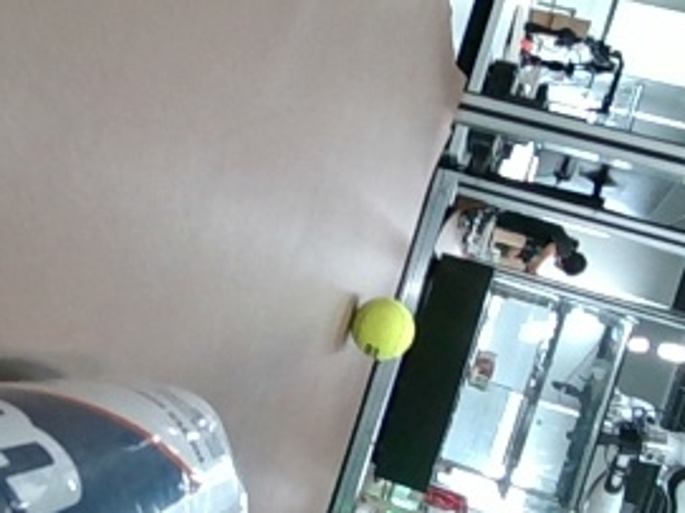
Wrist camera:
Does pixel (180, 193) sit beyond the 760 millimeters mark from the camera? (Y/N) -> N
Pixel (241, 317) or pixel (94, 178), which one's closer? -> pixel (94, 178)
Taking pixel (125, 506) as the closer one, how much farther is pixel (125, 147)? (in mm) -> 137 millimeters
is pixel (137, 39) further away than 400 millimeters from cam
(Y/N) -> N
